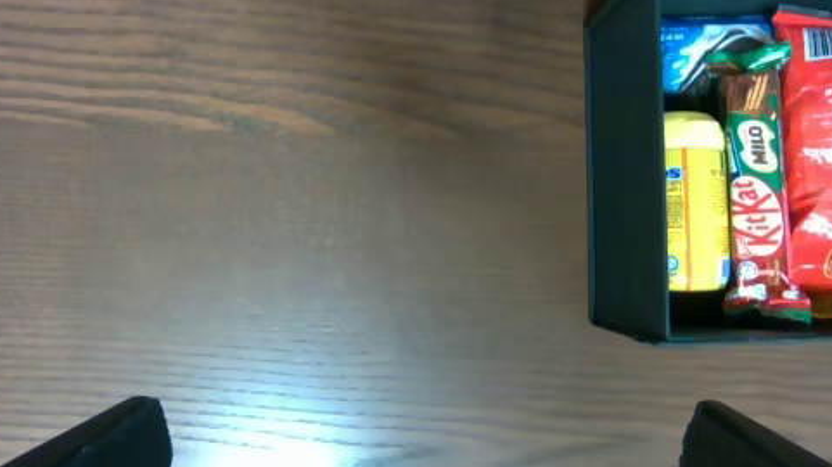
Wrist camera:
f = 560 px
The KitKat bar near (755, 203) has a depth from the camera of 0.280 m.
To line the gripper up with the KitKat bar near (755, 203), it needs to move 0.168 m to the right.
